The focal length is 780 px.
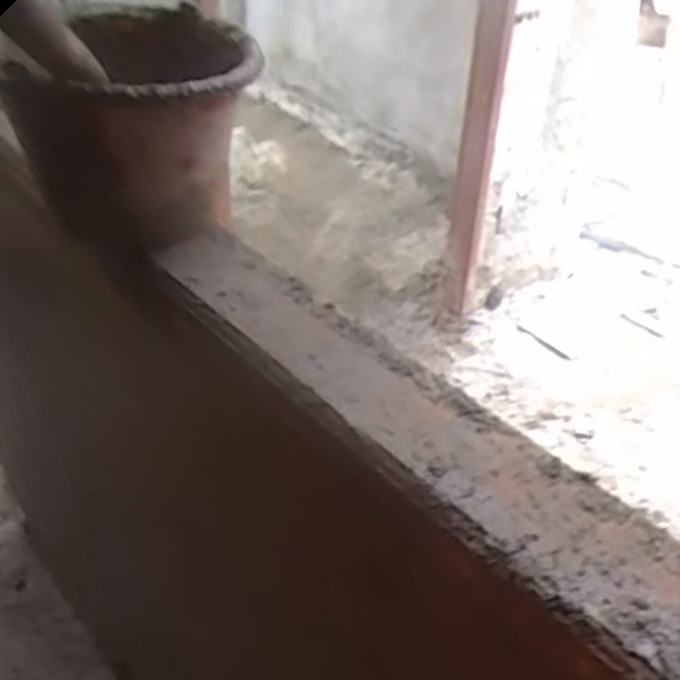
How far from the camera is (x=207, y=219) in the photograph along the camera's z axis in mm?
715

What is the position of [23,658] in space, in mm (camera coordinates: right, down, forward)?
(-636, 638, 1574)

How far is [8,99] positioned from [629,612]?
0.571 m

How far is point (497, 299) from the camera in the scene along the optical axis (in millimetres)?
2768

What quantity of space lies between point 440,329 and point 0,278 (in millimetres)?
1708

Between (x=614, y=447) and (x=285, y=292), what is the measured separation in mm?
1892

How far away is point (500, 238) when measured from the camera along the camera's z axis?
2588 millimetres

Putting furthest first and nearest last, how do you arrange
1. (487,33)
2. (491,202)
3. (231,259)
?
1. (491,202)
2. (487,33)
3. (231,259)

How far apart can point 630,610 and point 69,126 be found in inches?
20.59

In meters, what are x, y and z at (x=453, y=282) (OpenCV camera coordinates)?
(0.382, -0.194, 2.606)

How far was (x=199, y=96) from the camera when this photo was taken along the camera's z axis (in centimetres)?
61.4

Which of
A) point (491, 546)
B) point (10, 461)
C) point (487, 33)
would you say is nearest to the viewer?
point (491, 546)

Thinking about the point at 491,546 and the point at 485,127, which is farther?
the point at 485,127

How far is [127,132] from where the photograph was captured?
615mm

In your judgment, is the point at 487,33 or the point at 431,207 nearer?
the point at 487,33

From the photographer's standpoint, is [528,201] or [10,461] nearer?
[10,461]

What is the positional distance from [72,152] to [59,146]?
14 mm

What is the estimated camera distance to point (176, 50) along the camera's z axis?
72.3 cm

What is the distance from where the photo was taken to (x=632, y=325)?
8.804ft

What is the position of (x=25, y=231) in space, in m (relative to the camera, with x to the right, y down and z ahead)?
(-0.391, -0.136, 0.968)

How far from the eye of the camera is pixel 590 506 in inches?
19.17

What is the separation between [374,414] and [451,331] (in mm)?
2109

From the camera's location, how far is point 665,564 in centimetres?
45.1
